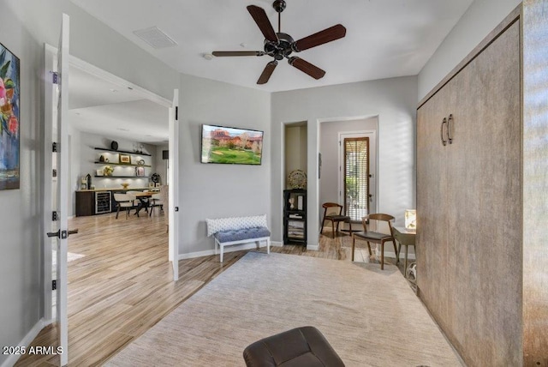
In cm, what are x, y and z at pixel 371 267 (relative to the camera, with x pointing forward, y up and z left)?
(348, -123, -144)

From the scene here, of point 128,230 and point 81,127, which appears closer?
point 128,230

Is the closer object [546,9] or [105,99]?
[546,9]

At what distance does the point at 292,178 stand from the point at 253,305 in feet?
8.85

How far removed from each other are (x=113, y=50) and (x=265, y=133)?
99.7 inches

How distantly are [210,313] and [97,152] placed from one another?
8.98 meters

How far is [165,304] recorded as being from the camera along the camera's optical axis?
244 cm

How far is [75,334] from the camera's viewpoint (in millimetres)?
1964

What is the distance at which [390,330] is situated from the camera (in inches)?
79.7

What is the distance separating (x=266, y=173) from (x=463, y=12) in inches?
131

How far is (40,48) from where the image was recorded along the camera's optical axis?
6.20 feet

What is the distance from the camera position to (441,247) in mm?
2010

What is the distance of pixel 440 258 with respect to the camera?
203cm

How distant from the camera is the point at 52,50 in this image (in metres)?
1.98

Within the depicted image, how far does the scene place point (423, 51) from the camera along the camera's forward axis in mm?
3012

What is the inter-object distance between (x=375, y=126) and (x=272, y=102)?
2.58 meters

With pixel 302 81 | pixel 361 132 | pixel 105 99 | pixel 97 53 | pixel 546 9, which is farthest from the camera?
pixel 361 132

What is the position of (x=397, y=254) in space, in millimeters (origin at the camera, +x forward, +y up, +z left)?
(3562, -1067, -1868)

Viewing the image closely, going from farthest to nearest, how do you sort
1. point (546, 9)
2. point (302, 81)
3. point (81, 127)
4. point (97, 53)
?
1. point (81, 127)
2. point (302, 81)
3. point (97, 53)
4. point (546, 9)

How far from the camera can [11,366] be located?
1601mm

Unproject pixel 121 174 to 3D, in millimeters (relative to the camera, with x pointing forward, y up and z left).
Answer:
(9516, 363, 6164)

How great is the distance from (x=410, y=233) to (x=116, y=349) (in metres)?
3.36

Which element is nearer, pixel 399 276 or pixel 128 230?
pixel 399 276
